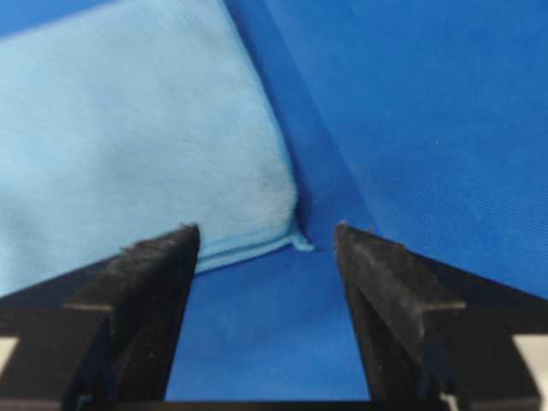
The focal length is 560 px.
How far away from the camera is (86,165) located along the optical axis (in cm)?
26.7

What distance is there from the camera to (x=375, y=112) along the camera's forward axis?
0.921 ft

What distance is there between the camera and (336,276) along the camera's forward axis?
0.253 meters

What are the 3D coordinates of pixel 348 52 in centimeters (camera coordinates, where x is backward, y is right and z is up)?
(-29.3, 4.1, 8.5)

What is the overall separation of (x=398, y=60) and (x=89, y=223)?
17.6cm

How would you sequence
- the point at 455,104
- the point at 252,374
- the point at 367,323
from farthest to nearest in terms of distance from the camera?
the point at 455,104, the point at 252,374, the point at 367,323

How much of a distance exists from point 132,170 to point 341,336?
0.124m

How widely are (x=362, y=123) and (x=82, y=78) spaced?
14.4 centimetres

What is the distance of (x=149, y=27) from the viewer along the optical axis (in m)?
0.292

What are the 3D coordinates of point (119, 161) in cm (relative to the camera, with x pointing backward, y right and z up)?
(-26.8, -7.3, 2.5)

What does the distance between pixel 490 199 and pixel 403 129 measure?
5.3 cm

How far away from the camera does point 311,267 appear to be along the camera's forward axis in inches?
10.04

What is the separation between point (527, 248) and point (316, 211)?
0.321 feet

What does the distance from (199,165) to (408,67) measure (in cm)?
12.0

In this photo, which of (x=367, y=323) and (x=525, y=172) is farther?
(x=525, y=172)

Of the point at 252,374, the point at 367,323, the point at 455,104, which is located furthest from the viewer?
the point at 455,104

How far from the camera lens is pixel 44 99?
27.9 cm

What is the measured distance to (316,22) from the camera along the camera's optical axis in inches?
11.79

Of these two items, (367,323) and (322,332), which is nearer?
(367,323)

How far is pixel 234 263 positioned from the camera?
0.841ft

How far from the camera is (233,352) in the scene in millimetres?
243

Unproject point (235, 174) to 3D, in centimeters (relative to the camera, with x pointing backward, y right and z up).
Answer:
(-26.6, -1.7, 1.9)
